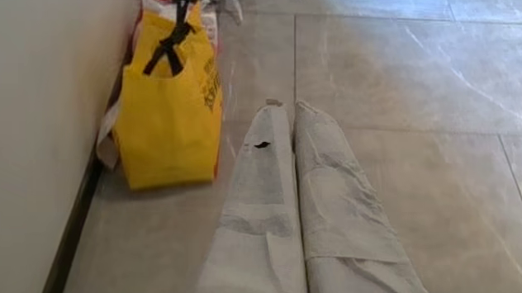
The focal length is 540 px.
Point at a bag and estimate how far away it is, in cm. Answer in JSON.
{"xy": [167, 128], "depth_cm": 86.5}
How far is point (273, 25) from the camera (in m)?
1.37
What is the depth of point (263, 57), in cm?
127.6
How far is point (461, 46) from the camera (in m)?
1.30
